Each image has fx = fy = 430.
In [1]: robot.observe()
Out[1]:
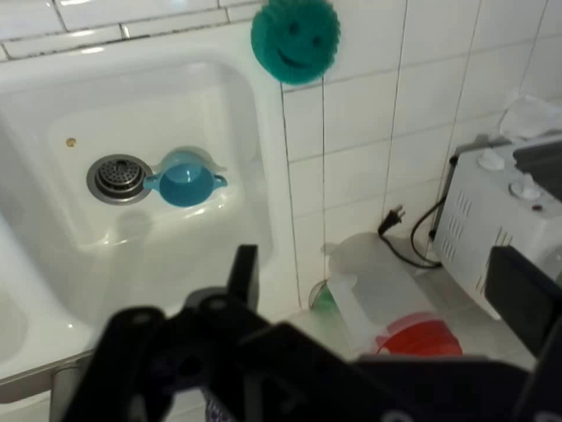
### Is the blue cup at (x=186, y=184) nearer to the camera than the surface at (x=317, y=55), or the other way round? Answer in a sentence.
The surface at (x=317, y=55) is the nearer one.

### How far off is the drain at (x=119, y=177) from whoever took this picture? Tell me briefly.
0.783m.

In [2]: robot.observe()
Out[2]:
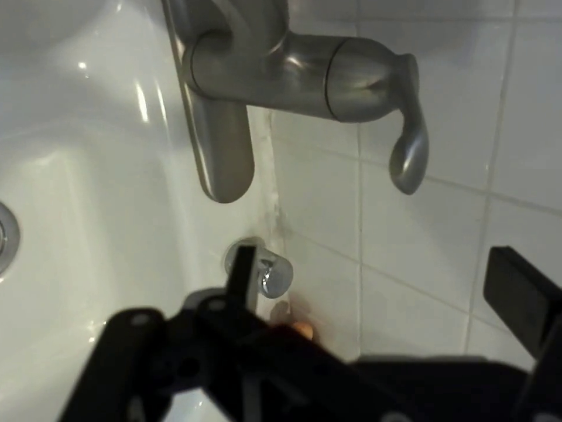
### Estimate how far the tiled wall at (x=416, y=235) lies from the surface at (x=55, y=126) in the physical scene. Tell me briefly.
0.301m

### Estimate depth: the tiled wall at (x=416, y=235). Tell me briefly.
Approximately 0.357m.

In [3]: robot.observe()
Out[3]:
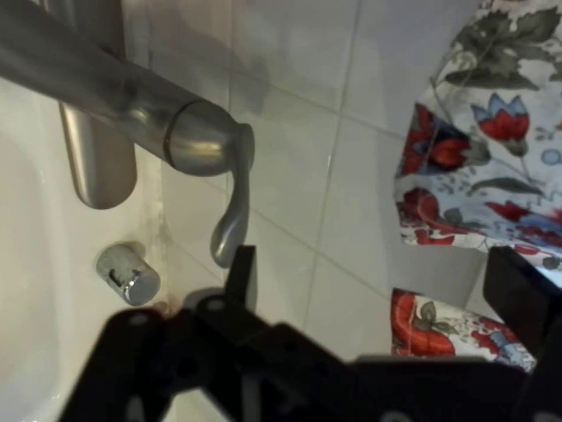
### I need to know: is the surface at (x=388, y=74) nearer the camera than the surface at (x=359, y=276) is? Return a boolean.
true

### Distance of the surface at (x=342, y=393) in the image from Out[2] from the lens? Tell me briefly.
Depth: 0.075m.

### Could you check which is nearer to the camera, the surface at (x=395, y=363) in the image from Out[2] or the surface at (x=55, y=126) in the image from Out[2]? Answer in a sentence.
I'd say the surface at (x=395, y=363) in the image from Out[2].

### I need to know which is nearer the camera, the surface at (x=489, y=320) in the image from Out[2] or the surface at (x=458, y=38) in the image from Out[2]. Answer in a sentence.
The closer one is the surface at (x=458, y=38) in the image from Out[2].

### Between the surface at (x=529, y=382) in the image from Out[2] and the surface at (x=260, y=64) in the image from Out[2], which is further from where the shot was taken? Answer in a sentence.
The surface at (x=260, y=64) in the image from Out[2] is the more distant one.

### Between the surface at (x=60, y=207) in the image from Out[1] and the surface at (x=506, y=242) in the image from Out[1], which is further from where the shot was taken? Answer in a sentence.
It's the surface at (x=60, y=207) in the image from Out[1].

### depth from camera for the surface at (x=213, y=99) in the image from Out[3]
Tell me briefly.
0.369m or so.

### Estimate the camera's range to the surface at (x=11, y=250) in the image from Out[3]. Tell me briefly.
0.537m.

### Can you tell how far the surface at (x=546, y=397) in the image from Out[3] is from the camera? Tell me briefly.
Depth: 0.073m.

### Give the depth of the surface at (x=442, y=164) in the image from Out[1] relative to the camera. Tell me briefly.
Around 0.736m.

